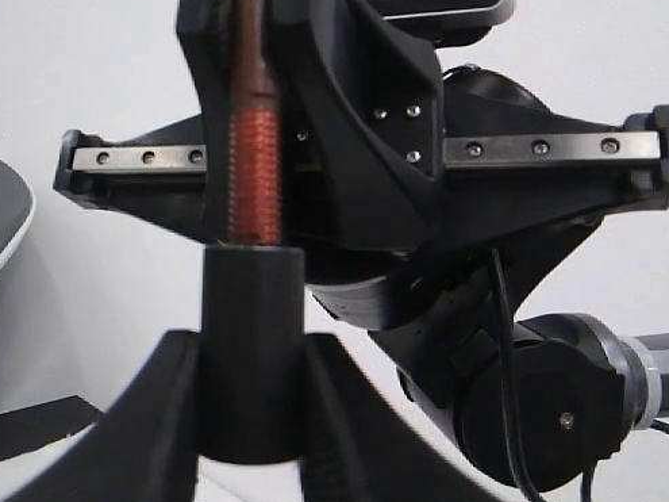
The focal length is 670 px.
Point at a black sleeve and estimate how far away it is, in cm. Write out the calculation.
Pixel: (253, 347)
Edges: (250, 246), (250, 464)
Apparent size = 464 - 246 = 218 px
Physical size ≈ 3.3 cm
Depth = focal length * physical size / apparent size = 670 * 3.3 / 218 = 10.1 cm
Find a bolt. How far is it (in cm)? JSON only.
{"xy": [253, 171], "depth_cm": 11.2}
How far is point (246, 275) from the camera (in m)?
0.11
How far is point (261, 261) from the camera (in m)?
0.11
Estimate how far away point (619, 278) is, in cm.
59.1
